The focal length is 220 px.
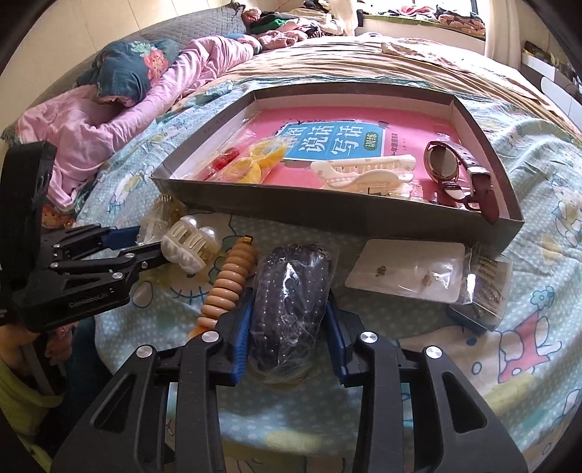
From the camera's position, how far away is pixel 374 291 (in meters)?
0.108

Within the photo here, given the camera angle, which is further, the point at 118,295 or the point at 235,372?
the point at 118,295

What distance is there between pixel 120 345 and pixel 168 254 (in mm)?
93

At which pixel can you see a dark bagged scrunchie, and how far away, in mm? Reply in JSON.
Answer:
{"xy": [287, 306], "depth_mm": 98}

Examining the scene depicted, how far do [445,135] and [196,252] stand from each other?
10.75 inches

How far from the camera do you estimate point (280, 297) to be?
100 millimetres

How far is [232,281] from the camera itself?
126mm

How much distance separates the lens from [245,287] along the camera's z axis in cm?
13.0

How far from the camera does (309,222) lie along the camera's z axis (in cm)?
14.8

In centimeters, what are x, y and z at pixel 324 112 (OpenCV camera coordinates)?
(4.7, -17.0, 26.2)

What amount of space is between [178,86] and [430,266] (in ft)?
2.875

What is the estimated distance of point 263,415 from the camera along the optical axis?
0.087 metres

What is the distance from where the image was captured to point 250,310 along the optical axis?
102 mm

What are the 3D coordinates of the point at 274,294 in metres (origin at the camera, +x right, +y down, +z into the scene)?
(-0.007, 0.025, 0.101)

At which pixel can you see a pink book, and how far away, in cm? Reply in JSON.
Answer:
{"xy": [327, 135], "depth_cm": 21.5}

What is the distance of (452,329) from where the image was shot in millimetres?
87

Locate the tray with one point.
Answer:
(509, 204)

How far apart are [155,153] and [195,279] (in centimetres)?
32.6

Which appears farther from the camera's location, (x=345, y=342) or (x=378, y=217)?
(x=378, y=217)
